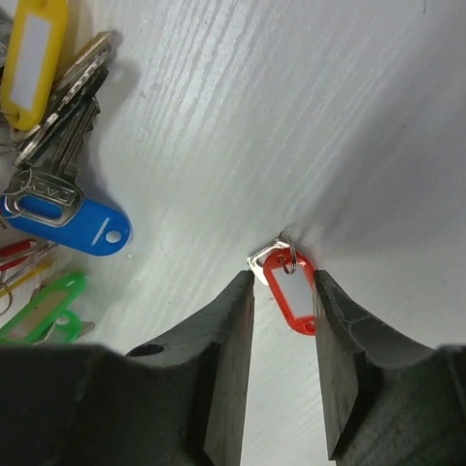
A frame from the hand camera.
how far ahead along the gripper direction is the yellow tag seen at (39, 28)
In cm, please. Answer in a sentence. Only counting the approach direction, the yellow tag seen at (39, 28) is forward of the fingertip plane by 4.8 cm.
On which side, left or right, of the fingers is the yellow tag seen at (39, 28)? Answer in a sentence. To bring the tool in line with the yellow tag seen at (39, 28), nudge it left.
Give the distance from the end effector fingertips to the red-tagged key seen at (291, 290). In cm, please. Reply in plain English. Straight-line range from the fingertips to the red-tagged key seen at (291, 290): 2.3 cm.
